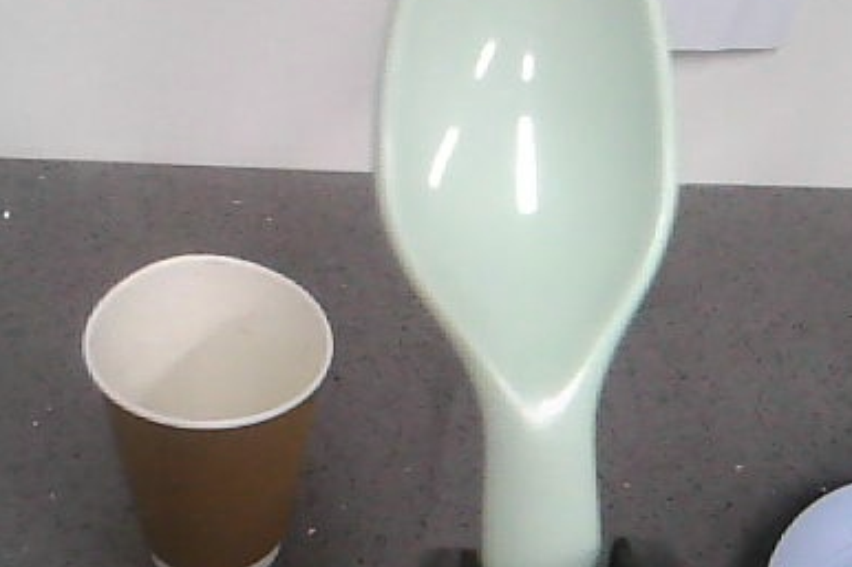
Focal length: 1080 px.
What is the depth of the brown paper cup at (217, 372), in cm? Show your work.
Real size ≈ 13.5 cm
Edges: (178, 256), (277, 550)
Size in pixels = √((277 - 178)² + (550 - 256)²) = 310 px
Depth = focal length · real size / size in pixels = 1080 · 13.5 / 310 = 47.0 cm
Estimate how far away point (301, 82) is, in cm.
65.5
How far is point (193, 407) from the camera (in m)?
0.476
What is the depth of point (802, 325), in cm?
68.1
